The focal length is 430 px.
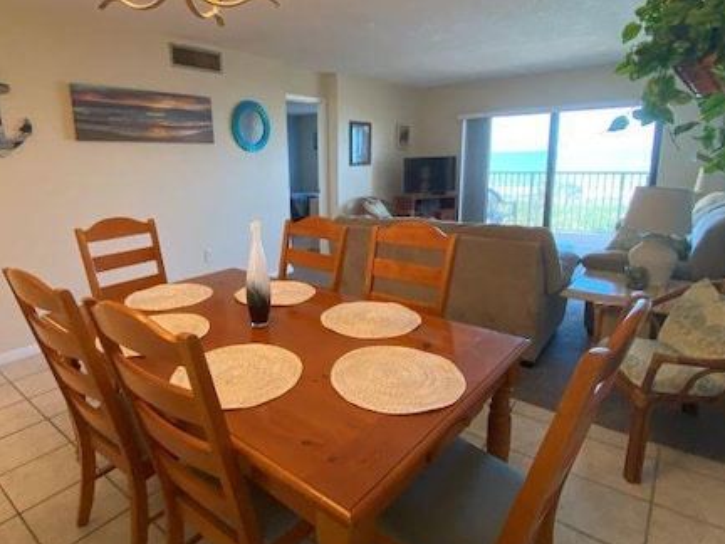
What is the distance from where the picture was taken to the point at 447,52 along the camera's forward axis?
4.16 meters

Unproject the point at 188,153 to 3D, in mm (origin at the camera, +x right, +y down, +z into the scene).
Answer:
(-1490, -1013, 3481)

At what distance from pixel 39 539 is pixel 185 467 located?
2.75 feet

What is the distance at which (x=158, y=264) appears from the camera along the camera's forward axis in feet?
7.01

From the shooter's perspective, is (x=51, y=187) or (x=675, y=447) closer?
(x=675, y=447)

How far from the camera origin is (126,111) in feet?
9.79

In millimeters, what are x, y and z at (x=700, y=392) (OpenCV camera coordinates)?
(1280, 447, 1850)

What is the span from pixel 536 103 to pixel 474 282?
13.0 ft

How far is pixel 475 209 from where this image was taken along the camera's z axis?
253 inches

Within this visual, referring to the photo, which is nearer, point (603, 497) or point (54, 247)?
point (603, 497)

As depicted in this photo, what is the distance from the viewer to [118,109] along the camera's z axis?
9.62ft

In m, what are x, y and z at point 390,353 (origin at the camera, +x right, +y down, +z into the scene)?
(0.07, 0.23, 1.28)

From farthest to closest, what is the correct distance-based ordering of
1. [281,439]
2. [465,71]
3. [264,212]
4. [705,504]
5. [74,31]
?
[465,71]
[264,212]
[74,31]
[705,504]
[281,439]

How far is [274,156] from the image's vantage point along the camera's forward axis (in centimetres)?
426

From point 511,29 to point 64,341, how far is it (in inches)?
147

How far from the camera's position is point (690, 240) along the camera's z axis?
317 cm

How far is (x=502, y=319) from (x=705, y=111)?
1564mm

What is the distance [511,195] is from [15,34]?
5.77 meters

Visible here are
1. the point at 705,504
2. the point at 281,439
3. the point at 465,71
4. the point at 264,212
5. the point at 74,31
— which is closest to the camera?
the point at 281,439

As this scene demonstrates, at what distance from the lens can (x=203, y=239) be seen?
3752mm

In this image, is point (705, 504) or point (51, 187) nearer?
point (705, 504)

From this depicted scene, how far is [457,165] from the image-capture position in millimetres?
6290

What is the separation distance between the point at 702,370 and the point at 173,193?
344cm
